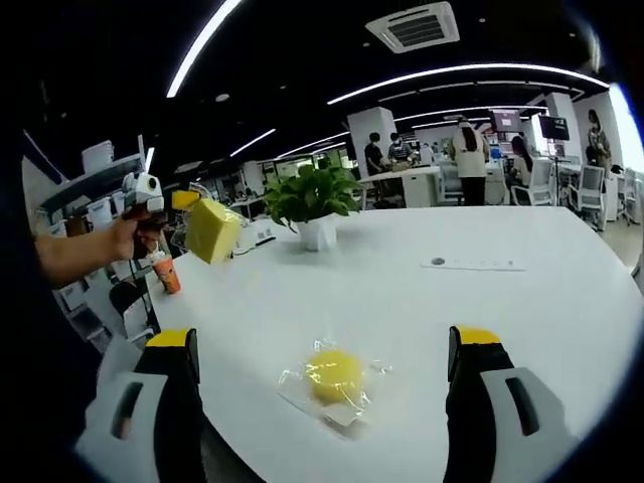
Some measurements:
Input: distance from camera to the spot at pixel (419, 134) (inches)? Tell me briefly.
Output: Measured from the camera, the spot at pixel (419, 134) is 210.0 inches away.
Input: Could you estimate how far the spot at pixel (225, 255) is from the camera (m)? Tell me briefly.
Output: Looking through the camera, the spot at pixel (225, 255) is about 0.312 meters away.
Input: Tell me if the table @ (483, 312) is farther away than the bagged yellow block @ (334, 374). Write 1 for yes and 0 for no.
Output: 1
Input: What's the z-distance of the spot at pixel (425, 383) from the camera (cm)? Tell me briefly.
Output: Along the camera's viewing axis, the spot at pixel (425, 383) is 22.2 centimeters out.
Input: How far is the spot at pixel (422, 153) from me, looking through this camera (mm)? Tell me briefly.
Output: Looking through the camera, the spot at pixel (422, 153) is about 4785 millimeters away.
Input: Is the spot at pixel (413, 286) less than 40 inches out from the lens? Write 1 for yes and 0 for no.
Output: 1
